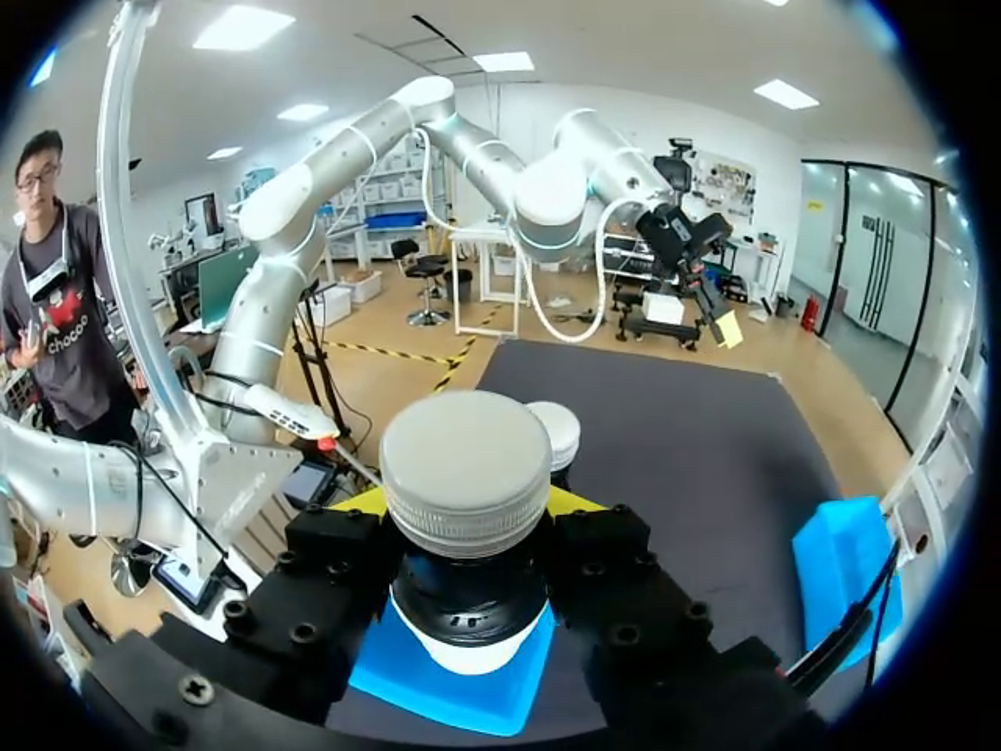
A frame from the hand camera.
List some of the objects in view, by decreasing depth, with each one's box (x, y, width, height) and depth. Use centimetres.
1. blue plastic bin: [366, 211, 61, 17]; 389.6 cm
2. white storage box: [380, 180, 22, 20]; 378.5 cm
3. metal shelving unit: [328, 136, 118, 125]; 373.9 cm
4. white storage box: [400, 175, 21, 22]; 369.7 cm
5. white storage box: [386, 153, 22, 19]; 353.9 cm
6. white storage box: [493, 255, 23, 22]; 330.2 cm
7. white storage box: [341, 271, 41, 34]; 301.6 cm
8. white storage box: [308, 285, 44, 42]; 259.8 cm
9. black office chair: [391, 239, 59, 88]; 249.1 cm
10. white storage box: [643, 293, 42, 32]; 219.4 cm
11. black tripod: [292, 280, 58, 158]; 132.7 cm

